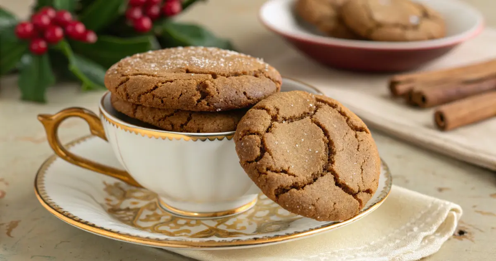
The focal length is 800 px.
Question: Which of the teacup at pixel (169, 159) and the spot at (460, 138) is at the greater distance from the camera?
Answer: the spot at (460, 138)

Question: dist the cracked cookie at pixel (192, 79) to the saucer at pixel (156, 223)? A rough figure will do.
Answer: around 3 inches

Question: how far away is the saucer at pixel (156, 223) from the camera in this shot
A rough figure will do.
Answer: around 14 inches

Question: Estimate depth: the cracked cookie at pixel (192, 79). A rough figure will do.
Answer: around 13 inches

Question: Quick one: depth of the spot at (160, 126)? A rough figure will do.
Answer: around 13 inches

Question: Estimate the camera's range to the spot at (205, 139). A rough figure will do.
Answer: around 13 inches

